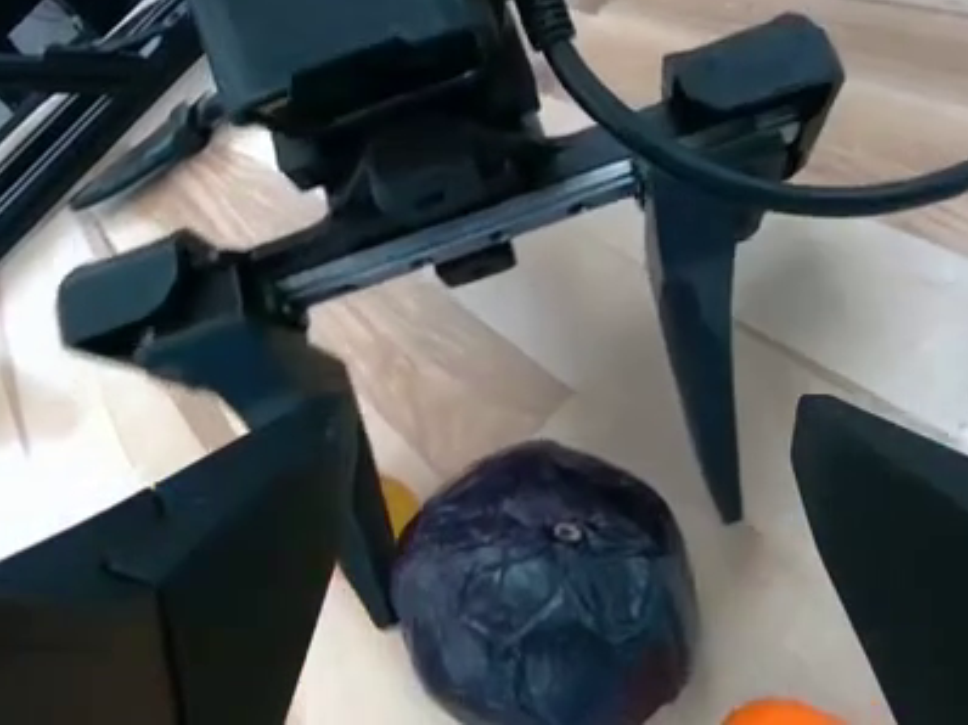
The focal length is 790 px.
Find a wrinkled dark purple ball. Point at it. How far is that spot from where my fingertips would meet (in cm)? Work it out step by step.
Where the fingertips would meet: pixel (580, 428), depth ≈ 10.9 cm
Wrinkled dark purple ball: pixel (541, 568), depth ≈ 15.0 cm
Ahead = object depth − fingertip depth = 15.0 − 10.9 = 4.1 cm
Right of the fingertips ≈ -0.3 cm
Down from the fingertips ≈ 3.3 cm
Straight-line distance = √(ahead² + right² + down²) = √(4.1² + (-0.3)² + 3.3²) = 5.3 cm
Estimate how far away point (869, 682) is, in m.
0.160
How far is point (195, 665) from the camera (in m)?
0.064
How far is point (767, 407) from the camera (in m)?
0.202
